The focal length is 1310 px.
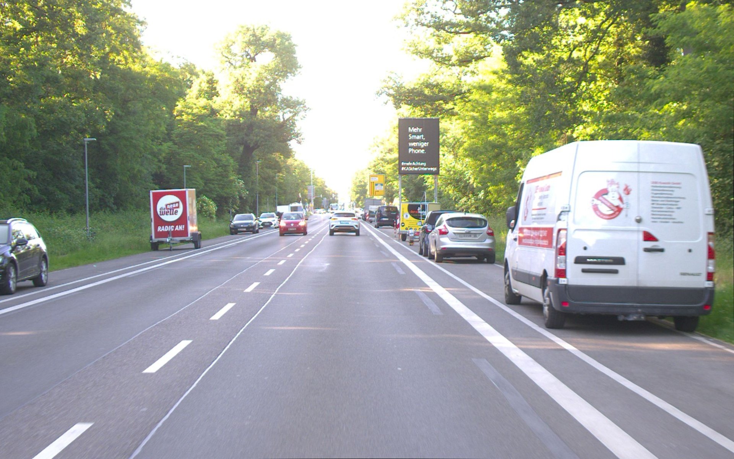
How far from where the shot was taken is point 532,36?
48151 mm

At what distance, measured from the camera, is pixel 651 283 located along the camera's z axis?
16.2 m

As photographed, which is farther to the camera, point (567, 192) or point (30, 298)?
point (30, 298)

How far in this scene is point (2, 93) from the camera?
59780mm

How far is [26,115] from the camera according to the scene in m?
54.0

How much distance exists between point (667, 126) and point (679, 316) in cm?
2204

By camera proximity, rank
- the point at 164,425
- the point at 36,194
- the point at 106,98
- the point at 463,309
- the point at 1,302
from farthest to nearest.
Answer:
1. the point at 106,98
2. the point at 36,194
3. the point at 1,302
4. the point at 463,309
5. the point at 164,425

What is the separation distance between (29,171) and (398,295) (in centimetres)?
4140

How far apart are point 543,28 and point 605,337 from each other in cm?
3293

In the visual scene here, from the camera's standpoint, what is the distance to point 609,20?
179ft

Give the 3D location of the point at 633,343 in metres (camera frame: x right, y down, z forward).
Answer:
(3.23, 1.41, 15.76)

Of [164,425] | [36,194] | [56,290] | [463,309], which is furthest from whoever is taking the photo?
[36,194]

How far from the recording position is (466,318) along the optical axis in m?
18.6

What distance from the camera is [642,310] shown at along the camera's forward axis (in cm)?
1613

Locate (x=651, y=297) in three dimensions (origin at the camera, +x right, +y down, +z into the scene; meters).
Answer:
(3.54, 0.89, 16.16)

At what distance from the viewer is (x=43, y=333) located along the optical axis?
16.6m

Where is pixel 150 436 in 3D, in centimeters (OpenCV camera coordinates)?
(-145, 142, 889)

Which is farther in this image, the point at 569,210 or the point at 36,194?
the point at 36,194

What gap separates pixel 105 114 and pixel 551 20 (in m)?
34.9

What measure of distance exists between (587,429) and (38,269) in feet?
63.1

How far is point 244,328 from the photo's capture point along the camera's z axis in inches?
663

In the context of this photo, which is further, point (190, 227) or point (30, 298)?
point (190, 227)

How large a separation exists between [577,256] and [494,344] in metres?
1.93
